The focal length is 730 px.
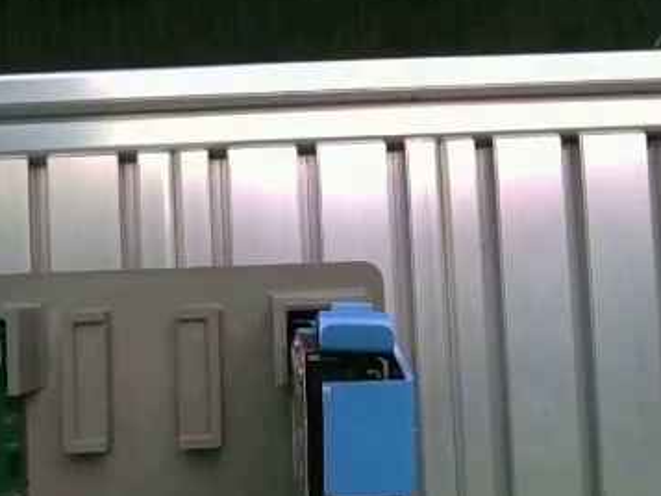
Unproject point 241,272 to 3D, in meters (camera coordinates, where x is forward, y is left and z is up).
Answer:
(0.315, 0.038, -0.011)

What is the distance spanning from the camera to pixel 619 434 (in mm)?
327

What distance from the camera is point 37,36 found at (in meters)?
1.155

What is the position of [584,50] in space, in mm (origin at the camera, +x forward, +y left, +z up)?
(1208, -416, 323)

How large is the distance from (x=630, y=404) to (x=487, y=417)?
6.5 centimetres

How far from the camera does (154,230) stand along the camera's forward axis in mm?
322

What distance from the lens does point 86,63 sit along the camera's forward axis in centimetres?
115.6

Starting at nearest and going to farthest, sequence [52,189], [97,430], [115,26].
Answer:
[97,430] → [52,189] → [115,26]

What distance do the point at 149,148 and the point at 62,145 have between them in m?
0.038

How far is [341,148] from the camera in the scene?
0.329 meters

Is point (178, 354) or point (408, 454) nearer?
point (408, 454)

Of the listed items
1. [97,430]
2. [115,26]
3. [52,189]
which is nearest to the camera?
[97,430]

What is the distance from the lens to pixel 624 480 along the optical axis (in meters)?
0.325

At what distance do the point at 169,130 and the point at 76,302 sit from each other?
0.085 m

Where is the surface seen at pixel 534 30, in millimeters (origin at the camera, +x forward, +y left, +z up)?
(1201, -332, 355)

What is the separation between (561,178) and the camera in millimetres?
333

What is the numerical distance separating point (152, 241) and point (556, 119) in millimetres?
190

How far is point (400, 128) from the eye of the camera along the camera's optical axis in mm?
331

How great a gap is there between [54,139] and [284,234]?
0.360 feet

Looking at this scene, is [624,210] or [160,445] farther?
[624,210]

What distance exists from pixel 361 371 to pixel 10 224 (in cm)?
21.5

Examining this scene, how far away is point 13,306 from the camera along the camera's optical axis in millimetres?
306
